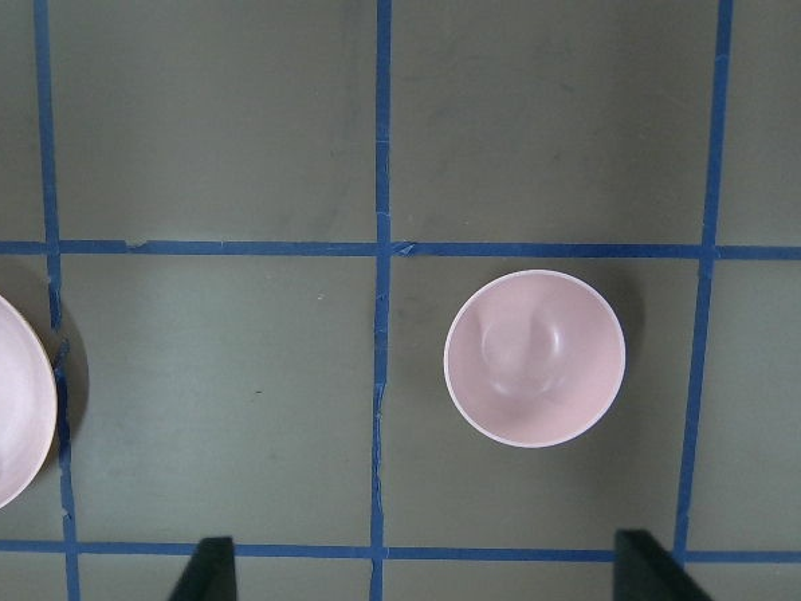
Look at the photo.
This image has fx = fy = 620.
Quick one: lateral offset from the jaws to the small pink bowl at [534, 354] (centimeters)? Maybe 10.3 cm right.
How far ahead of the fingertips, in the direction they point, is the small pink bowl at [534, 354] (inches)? 11.8 in from the fingertips.
